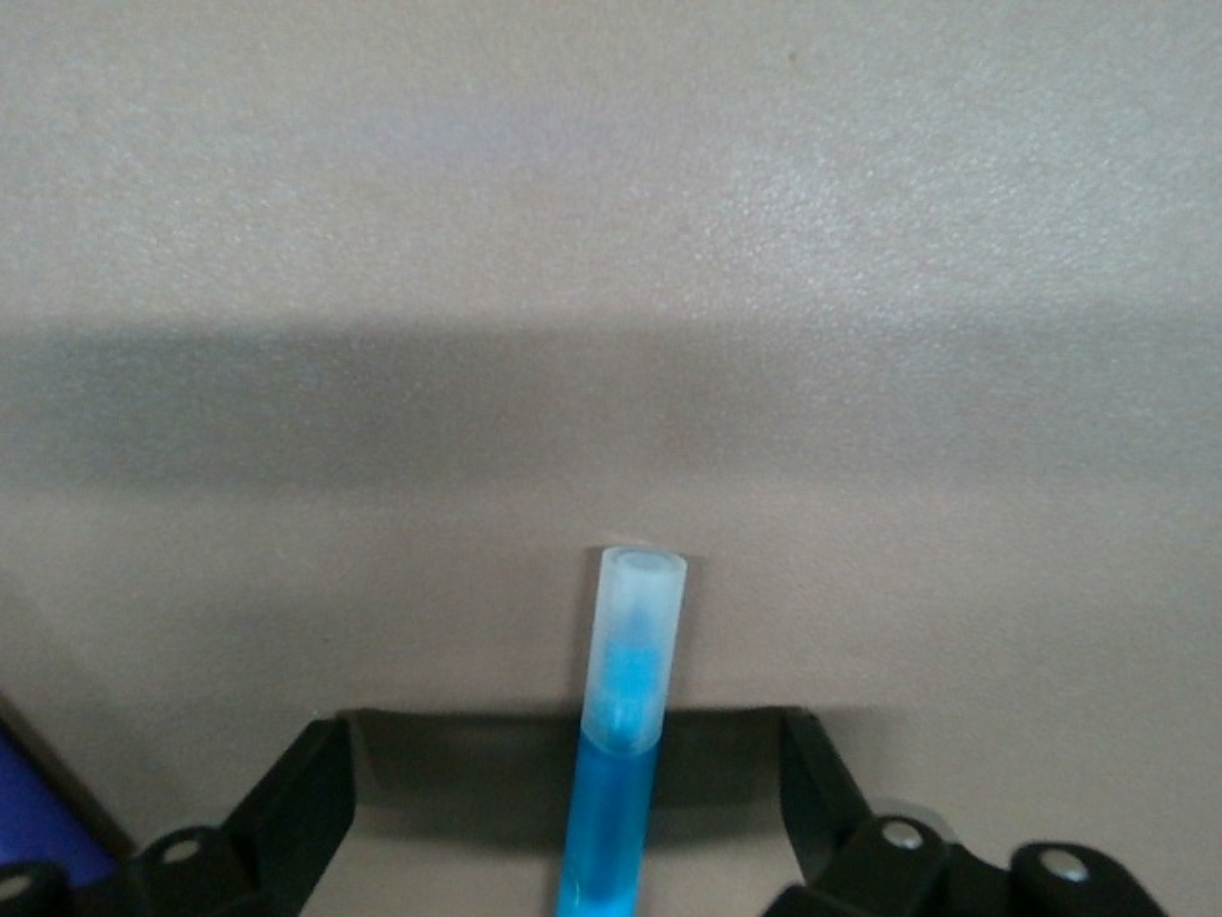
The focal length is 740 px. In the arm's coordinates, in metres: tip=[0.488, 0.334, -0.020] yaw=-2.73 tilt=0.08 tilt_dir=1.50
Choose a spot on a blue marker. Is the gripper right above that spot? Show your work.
Blue marker: pixel (623, 738)
Where the gripper would land: (566, 730)
Gap right in the image ~ 0.013 m
Gap up in the image ~ 0.014 m
Image right, in the arm's axes = (cos(yaw), sin(yaw)) = (cos(-2.73), sin(-2.73)) = (-0.916, -0.400)
Image up, in the arm's axes = (-sin(yaw), cos(yaw)) = (0.400, -0.916)
Move = gap right * image right + gap up * image up = 0.013 * (-0.916, -0.400) + 0.014 * (0.400, -0.916) = (-0.006, -0.018) m
New position = tip + move = (0.488, 0.334) + (-0.006, -0.018) = (0.482, 0.316) m
Length of the move = sqrt((-0.006)**2 + (-0.018)**2) = 0.019 m
Lined up (within 0.02 m)? 0.019 < 0.02, so yes
